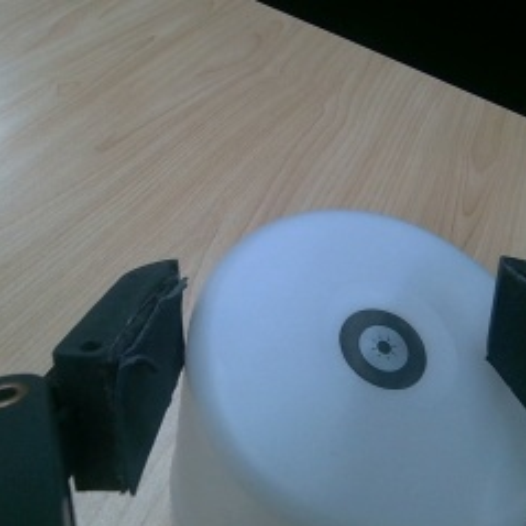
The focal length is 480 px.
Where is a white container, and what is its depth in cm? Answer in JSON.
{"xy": [359, 425], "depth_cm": 8.1}
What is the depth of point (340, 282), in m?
0.101
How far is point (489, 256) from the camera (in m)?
0.310
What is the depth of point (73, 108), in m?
0.311
